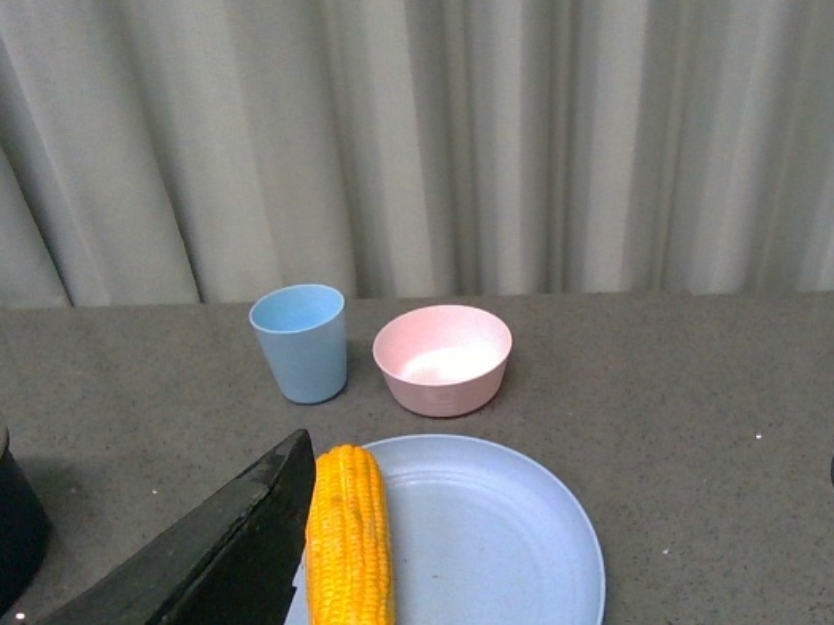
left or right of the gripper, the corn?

left

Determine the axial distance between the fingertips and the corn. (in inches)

5.4

